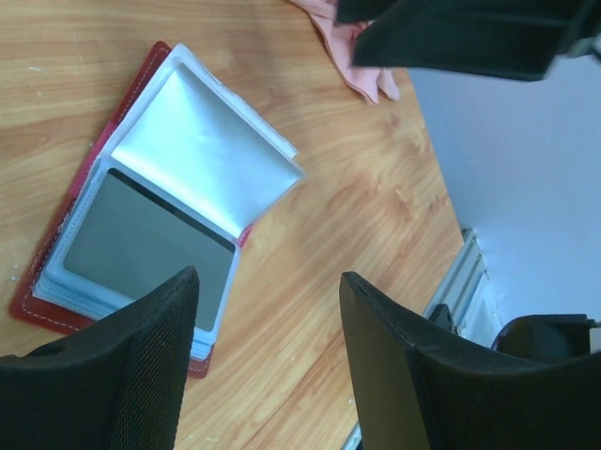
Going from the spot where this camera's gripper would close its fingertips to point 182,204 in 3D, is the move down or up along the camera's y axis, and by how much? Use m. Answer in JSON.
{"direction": "up", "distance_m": 0.031}

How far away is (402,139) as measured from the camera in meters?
0.501

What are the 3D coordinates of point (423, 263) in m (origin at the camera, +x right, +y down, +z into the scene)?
(0.141, 0.045, 0.479)

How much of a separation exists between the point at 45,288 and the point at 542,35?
0.748 feet

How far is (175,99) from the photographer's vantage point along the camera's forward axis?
19.9cm

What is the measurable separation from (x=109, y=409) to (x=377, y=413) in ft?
0.204

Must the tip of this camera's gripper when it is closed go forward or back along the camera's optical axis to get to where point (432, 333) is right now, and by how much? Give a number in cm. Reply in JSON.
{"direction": "back", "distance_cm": 5.9}

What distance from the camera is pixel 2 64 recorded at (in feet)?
0.552

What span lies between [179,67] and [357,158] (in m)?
0.239

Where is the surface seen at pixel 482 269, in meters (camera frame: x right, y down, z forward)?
(0.285, 0.071, 0.657)

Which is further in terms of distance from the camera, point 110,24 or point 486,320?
point 486,320

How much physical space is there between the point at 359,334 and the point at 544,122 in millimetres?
550

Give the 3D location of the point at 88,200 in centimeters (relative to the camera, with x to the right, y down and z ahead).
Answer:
(-9.5, -1.1, 17.6)

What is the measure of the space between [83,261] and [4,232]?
33 mm

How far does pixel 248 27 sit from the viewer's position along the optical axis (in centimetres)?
30.9

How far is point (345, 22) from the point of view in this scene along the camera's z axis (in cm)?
20.2

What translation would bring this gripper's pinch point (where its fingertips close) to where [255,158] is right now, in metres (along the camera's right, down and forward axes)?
(-0.014, -0.057, 0.077)

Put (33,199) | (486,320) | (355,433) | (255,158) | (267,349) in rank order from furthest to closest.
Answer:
(486,320) → (355,433) → (267,349) → (255,158) → (33,199)

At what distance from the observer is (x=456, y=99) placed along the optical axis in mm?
587

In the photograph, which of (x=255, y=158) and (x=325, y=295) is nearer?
(x=255, y=158)

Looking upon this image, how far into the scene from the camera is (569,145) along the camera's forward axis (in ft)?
1.788

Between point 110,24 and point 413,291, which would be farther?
point 413,291

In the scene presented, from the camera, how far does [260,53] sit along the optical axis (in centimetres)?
31.4

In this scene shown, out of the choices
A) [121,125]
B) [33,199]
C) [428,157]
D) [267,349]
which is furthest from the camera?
[428,157]

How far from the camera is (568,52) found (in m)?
0.176

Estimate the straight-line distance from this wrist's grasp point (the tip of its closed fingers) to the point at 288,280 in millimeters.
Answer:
143

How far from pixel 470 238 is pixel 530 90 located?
22.1cm
